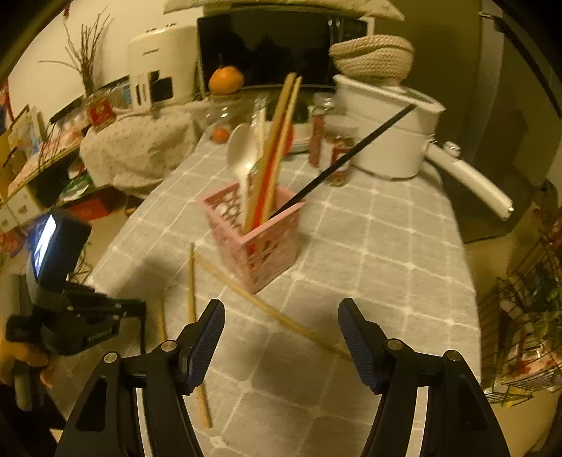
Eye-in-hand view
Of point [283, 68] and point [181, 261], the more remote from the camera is point [283, 68].
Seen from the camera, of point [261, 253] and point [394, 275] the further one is point [394, 275].
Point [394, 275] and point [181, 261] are 11.1 in apart.
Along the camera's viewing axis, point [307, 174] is 15.1 in out.
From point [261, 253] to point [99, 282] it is 10.5 in.
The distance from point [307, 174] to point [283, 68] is 13.0 in.
